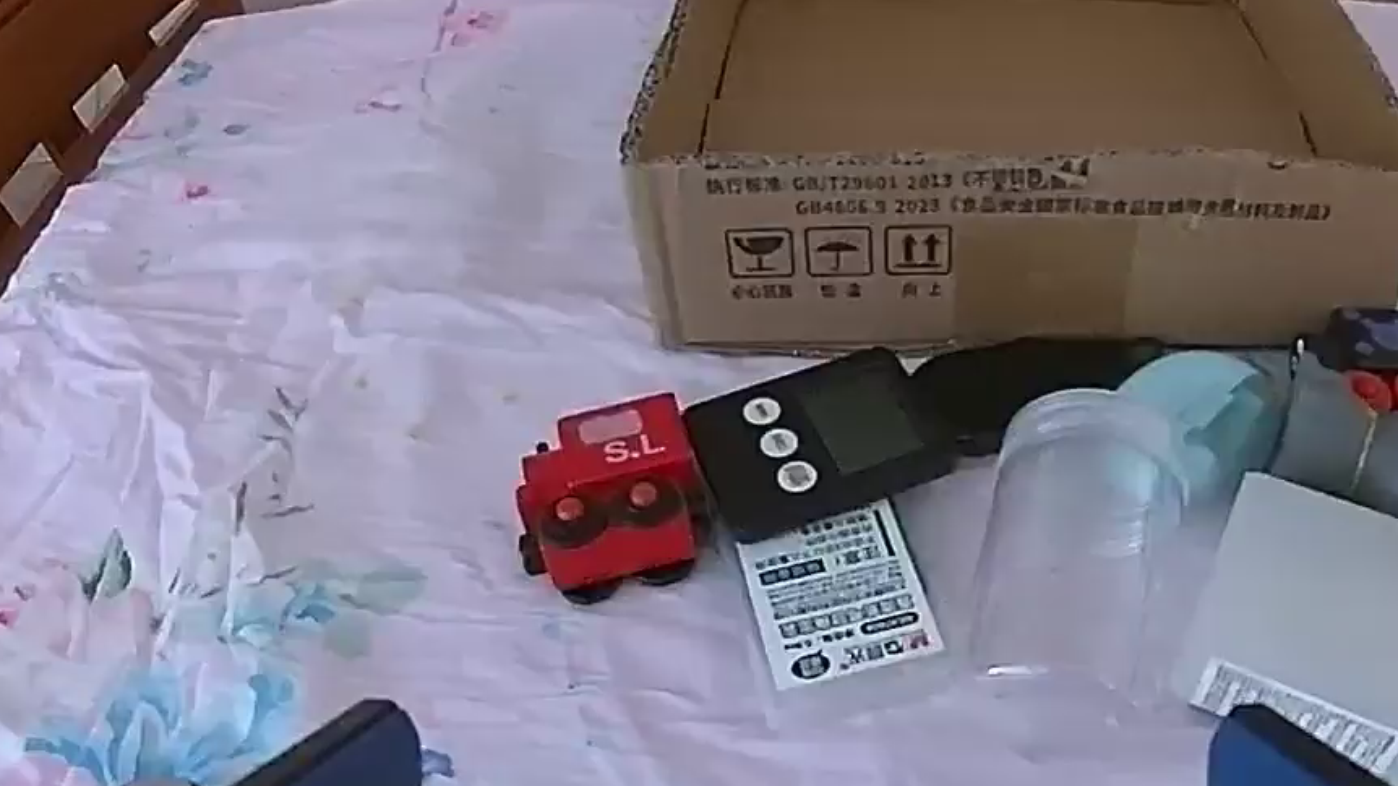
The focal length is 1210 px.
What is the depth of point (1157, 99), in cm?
48.4
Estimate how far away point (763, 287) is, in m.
0.38
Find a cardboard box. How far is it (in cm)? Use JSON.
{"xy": [933, 111], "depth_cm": 47.3}
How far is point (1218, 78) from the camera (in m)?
0.49
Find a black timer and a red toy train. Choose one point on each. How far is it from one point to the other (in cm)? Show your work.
Black timer: at (826, 439), depth ≈ 34.7 cm
Red toy train: at (608, 504), depth ≈ 32.4 cm
Offset across the image ≈ 6.1 cm
Depth offset = 34.7 - 32.4 = 2.3 cm
Distance = sqrt(offset across the image^2 + depth offset^2) = sqrt(6.1^2 + 2.3^2) = 6.5 cm
